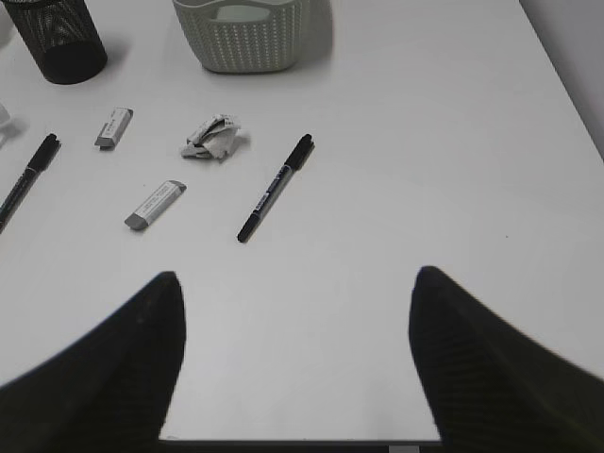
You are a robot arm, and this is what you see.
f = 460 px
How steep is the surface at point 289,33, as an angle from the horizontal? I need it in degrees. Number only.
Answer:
84
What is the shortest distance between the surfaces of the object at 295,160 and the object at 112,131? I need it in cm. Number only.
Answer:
17.3
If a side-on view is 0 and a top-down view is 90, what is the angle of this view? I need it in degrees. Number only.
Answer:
55
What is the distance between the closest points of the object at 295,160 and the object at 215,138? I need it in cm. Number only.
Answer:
5.5
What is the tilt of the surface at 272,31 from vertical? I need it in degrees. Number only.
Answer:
3
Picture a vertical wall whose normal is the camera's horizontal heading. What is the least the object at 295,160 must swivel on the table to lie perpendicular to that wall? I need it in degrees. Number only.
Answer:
31
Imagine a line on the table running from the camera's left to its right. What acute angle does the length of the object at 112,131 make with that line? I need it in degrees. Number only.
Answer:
79
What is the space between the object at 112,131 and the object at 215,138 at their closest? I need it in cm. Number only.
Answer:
7.1
